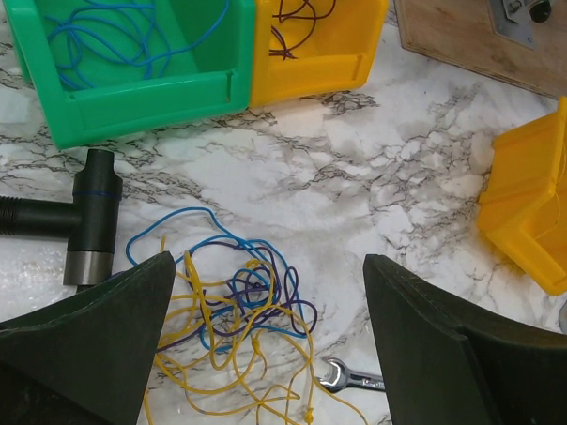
Estimate how far the tipped bin seen at (538, 204) lies from point (459, 424) in the physical scene. Answer in inches.
~13.4 inches
Estimate how far the wrench seen at (353, 376) lies from the marble table seen at (378, 176) in the physical scene. Answer in inches.
~6.9 inches
Estimate how far point (378, 69) lies from point (38, 394) in the physical scene. Answer in inches.
~15.1 inches
Estimate how far point (551, 75) lies from point (313, 326) in the physical scene. Answer in inches.
~21.9 inches
Estimate how far point (443, 39) lies from point (154, 378) in the physical scene. Answer in inches.
~17.8 inches
